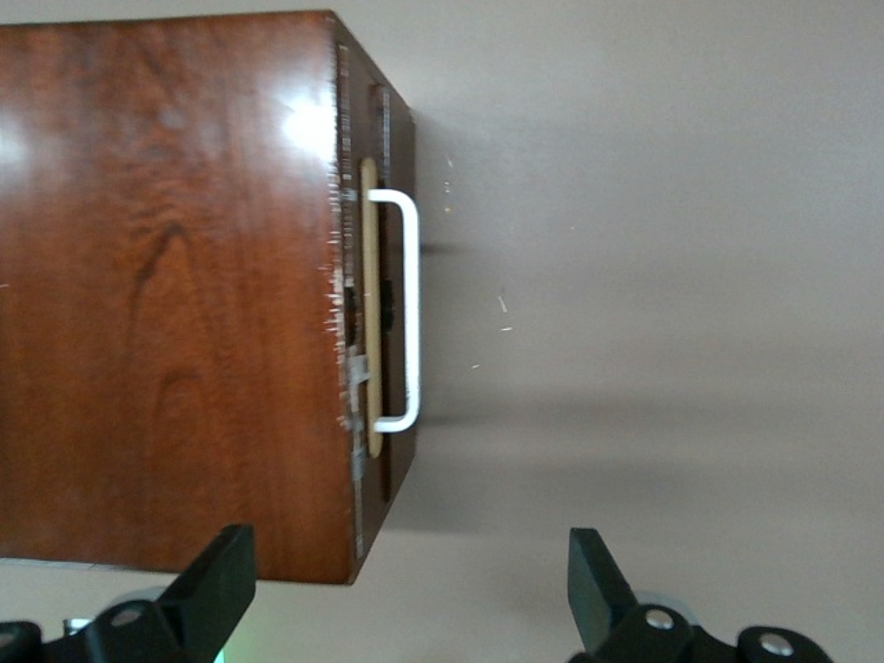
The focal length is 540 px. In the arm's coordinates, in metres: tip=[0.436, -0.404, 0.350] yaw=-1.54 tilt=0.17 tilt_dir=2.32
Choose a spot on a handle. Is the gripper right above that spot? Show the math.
Handle: at (388, 424)
Going straight down, the gripper lands at: (483, 327)
Offset right in the image ~ -0.057 m
Offset up in the image ~ -0.040 m
Image right, in the arm's axes = (cos(yaw), sin(yaw)) = (cos(-1.54), sin(-1.54)) = (0.031, -1.000)
Image up, in the arm's axes = (-sin(yaw), cos(yaw)) = (1.000, 0.031)
Move = offset right * image right + offset up * image up = -0.057 * (0.031, -1.000) + (-0.040) * (1.000, 0.031) = (-0.042, 0.056) m
Goal = tip + move = (0.436, -0.404) + (-0.042, 0.056) = (0.394, -0.348) m
Distance to move = sqrt((-0.042)**2 + 0.056**2) = 0.070 m
Lined up (within 0.02 m)? 0.070 >= 0.02, so no
